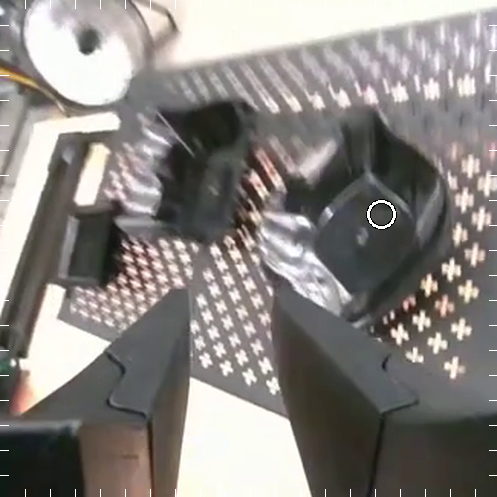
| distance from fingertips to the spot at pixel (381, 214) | 13.1 cm |
